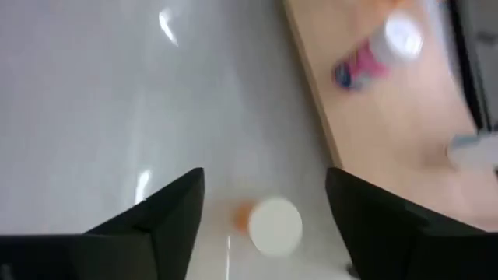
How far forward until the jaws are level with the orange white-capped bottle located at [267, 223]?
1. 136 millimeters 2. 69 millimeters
2.

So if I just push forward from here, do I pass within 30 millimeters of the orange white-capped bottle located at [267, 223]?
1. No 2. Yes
1.

